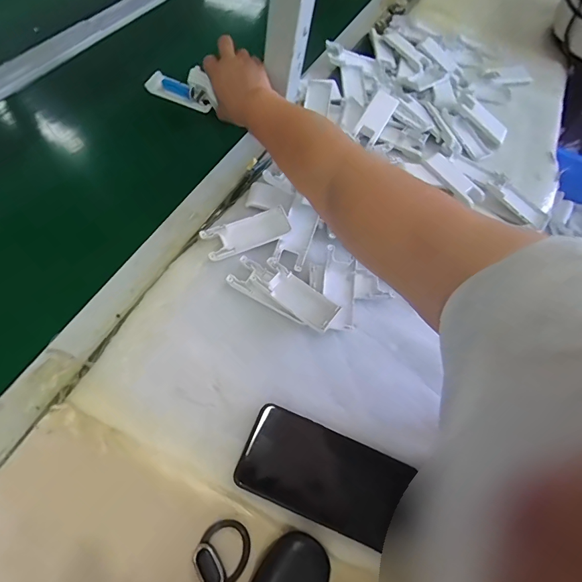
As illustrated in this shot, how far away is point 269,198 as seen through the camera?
0.47 meters

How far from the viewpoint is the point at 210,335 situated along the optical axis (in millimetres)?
393

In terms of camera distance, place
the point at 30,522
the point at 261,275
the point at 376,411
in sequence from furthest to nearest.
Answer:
the point at 261,275
the point at 376,411
the point at 30,522

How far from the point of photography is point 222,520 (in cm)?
32.4

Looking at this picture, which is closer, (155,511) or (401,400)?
(155,511)

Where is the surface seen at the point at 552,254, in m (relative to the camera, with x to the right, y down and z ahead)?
(0.141, -0.020, 0.201)

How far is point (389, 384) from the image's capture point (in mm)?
406

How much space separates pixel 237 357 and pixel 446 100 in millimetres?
563

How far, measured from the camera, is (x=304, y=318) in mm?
409

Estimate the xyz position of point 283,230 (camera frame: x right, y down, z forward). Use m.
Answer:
(-0.008, -0.072, 0.449)

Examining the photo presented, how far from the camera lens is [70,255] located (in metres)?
0.55

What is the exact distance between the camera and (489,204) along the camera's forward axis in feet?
1.78

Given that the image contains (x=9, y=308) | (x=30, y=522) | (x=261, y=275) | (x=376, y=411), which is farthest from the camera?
(x=9, y=308)

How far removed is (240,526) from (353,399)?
15.6 cm

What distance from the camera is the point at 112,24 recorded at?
0.62 m

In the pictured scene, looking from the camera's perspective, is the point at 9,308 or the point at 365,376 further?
the point at 9,308

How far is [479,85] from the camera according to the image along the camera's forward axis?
0.68m

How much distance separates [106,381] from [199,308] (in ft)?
0.37

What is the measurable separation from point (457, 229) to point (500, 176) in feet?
1.21

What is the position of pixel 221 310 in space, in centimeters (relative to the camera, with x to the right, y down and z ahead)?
(-7.6, 2.2, 40.6)

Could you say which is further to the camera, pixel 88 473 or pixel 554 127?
pixel 554 127

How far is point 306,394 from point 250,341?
0.08 metres

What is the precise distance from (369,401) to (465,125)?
48.5cm
